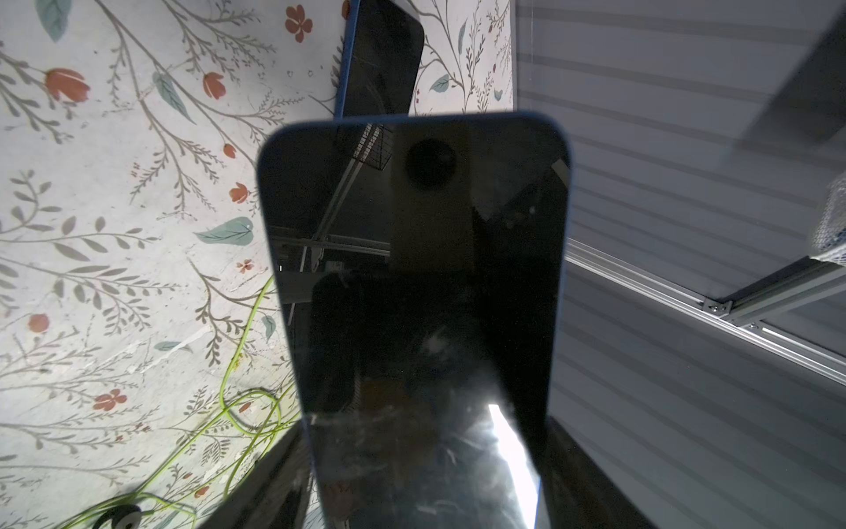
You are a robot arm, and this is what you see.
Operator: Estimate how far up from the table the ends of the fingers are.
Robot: 17.1 cm
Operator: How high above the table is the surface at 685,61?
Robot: 18.0 cm
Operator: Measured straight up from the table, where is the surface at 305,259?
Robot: 14.0 cm
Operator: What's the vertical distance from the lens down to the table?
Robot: 19.2 cm
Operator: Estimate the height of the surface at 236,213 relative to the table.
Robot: 0.0 cm
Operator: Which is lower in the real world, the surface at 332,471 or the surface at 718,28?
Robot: the surface at 332,471
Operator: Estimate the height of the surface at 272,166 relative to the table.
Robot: 13.4 cm
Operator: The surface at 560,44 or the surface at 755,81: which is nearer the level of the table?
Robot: the surface at 560,44
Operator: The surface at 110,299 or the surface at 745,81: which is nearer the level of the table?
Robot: the surface at 110,299
